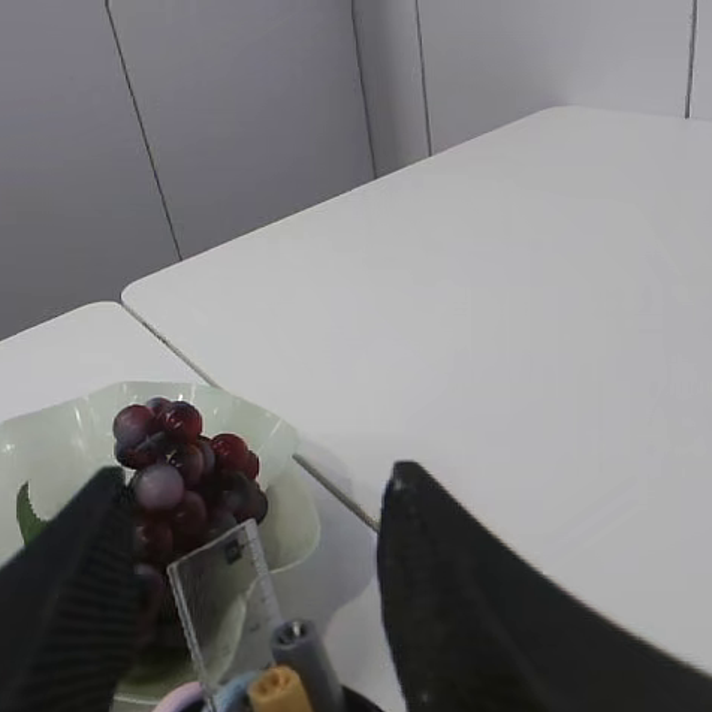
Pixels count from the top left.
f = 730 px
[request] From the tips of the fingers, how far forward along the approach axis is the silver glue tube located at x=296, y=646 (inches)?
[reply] About 1.1 in along the axis.
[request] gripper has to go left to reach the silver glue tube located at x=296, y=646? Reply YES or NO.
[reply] NO
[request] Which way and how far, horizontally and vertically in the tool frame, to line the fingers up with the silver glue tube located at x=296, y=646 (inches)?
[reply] Move 0.4 in right and 2.7 in down.
